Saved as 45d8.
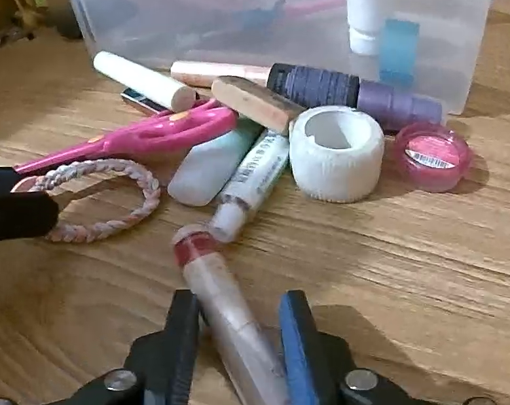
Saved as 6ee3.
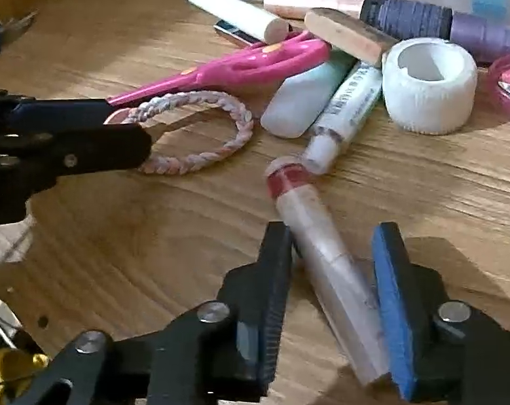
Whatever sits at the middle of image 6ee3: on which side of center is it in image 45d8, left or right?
left
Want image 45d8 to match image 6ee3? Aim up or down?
down
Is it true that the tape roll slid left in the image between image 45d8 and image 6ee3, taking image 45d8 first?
no
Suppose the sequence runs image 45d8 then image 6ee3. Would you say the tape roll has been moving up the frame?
yes
